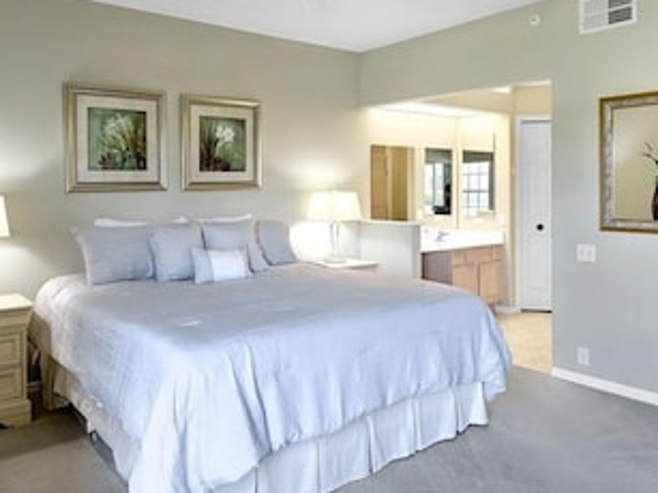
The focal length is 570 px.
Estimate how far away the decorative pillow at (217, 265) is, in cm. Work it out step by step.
Edge pixels: (193, 267), (248, 263)
Real size ≈ 37.1 cm
Apparent size = √((248 − 193)² + (267 − 263)²) = 55 px
Distance = focal length × real size ÷ apparent size = 570 × 37.1 ÷ 55 = 384.5 cm
